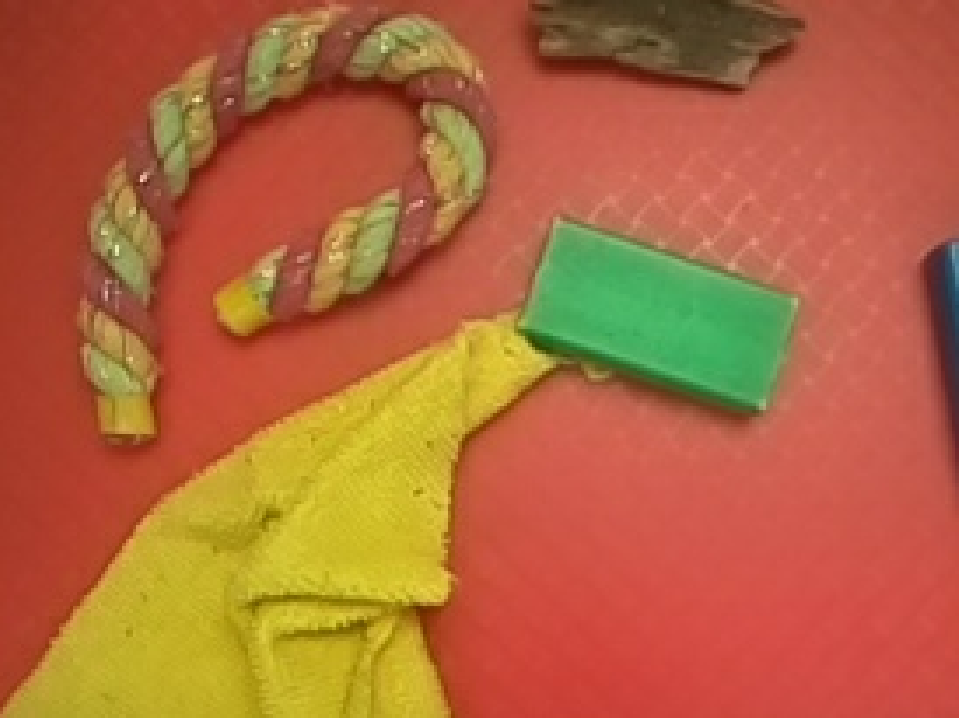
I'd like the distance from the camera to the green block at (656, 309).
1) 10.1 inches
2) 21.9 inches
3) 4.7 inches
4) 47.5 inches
1)
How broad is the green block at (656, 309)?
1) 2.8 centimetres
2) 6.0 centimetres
1)
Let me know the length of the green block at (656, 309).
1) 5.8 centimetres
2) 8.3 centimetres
1)
